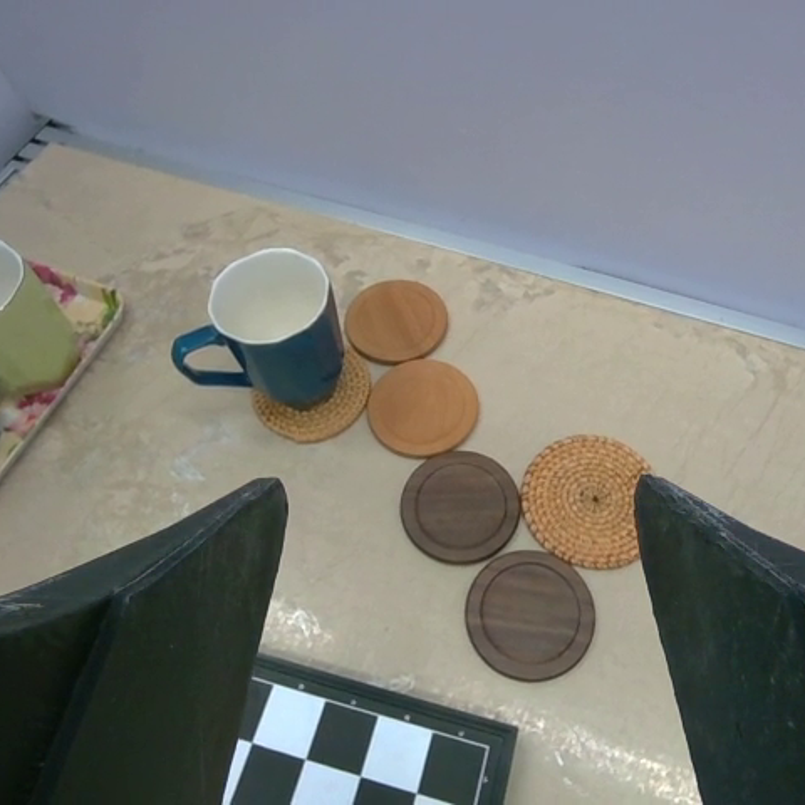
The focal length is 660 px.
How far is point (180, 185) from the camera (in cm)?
67.4
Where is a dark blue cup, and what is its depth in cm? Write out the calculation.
Location: (274, 314)
Opposite edges: (250, 385), (284, 248)
Apparent span = √((284 − 250)² + (385 − 248)²) = 141 px
Real span ≈ 10.2 cm
Depth = focal length × real span / apparent span = 660 × 10.2 / 141 = 47.7 cm
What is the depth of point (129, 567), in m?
0.091
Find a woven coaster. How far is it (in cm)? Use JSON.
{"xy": [579, 485], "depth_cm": 50.8}
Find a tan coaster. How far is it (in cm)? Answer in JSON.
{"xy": [326, 420], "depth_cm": 53.5}
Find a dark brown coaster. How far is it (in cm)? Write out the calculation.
Location: (530, 612)
Opposite edges: (530, 552), (530, 680)
Apparent span = 680 − 552 = 128 px
Real span ≈ 8.7 cm
Depth = focal length × real span / apparent span = 660 × 8.7 / 128 = 44.9 cm
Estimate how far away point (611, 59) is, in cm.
46.2
